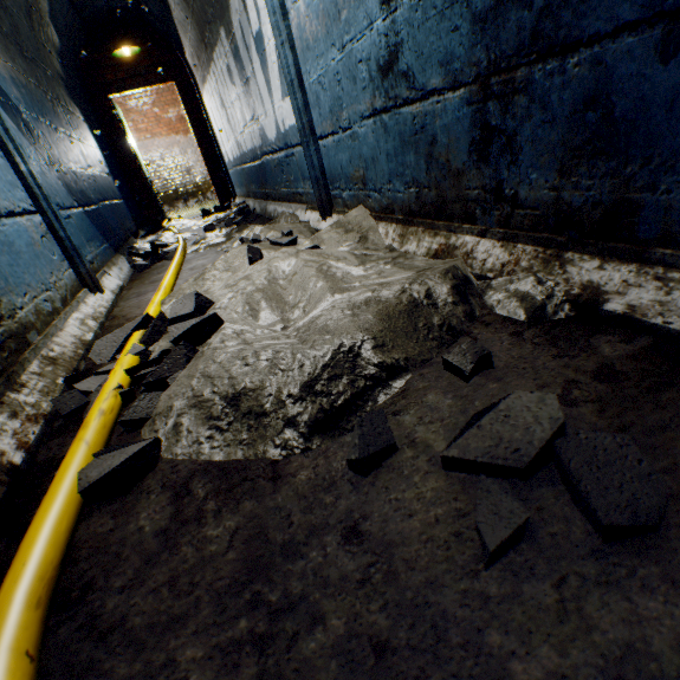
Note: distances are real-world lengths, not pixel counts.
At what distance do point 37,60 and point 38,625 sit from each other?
5084 millimetres

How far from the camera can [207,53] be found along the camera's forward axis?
4755 mm

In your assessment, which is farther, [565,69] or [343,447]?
[565,69]

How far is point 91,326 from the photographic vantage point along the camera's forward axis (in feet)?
6.43

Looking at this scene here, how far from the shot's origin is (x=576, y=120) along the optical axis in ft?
3.17

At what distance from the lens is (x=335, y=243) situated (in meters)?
2.10

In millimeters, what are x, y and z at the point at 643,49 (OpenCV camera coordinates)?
(619, -590, 792)

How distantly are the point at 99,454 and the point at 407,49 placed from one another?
168cm

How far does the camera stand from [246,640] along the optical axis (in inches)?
20.1

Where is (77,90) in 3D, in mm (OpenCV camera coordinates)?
(-3714, -3518, 5499)

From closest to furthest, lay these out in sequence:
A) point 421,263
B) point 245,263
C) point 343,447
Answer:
point 343,447, point 421,263, point 245,263

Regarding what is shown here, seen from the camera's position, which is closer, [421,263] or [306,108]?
[421,263]

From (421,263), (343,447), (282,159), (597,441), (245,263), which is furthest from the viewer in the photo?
(282,159)

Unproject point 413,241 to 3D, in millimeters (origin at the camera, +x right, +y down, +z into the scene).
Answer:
(344, -456, 1790)

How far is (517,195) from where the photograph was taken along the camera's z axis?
1.22 metres

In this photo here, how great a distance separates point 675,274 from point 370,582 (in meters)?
0.92

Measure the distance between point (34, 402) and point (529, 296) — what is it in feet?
5.21

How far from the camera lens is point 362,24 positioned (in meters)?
1.64

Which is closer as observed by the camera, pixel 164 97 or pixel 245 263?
pixel 245 263

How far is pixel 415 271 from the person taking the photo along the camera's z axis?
4.75ft

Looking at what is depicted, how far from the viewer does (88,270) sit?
94.2 inches

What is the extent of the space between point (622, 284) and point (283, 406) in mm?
892

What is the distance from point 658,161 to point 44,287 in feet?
7.59
